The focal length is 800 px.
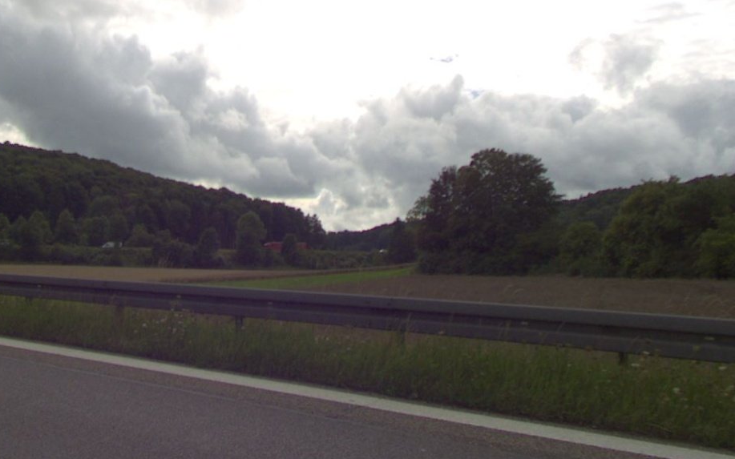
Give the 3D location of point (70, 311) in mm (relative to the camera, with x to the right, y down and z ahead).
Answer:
(-3953, 1068, 10181)

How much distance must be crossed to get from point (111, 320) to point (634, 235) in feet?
257

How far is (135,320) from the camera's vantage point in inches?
368

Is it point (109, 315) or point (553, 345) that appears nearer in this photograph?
point (553, 345)

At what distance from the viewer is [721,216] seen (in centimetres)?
7120

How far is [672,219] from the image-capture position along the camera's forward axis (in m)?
71.2

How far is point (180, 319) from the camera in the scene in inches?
361

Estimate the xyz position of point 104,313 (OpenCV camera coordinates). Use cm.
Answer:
(-335, 105, 981)

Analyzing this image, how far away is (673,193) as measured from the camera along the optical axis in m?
84.2

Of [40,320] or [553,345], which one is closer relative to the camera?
[553,345]

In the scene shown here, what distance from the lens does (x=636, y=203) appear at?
85174mm

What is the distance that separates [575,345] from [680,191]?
3213 inches

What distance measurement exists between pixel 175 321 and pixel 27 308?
8.65 feet

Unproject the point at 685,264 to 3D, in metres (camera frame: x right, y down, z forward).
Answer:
(24.59, 2.68, 69.39)

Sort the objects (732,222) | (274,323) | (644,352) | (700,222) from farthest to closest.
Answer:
(700,222) → (732,222) → (274,323) → (644,352)

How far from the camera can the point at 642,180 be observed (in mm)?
85986

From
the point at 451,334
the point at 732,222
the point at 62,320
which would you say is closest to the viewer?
the point at 451,334

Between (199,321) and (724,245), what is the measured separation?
62890 mm

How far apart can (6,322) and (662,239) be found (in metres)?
70.6

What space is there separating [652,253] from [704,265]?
1507cm

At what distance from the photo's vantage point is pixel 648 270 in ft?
237

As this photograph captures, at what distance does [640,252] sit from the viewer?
80.5 meters
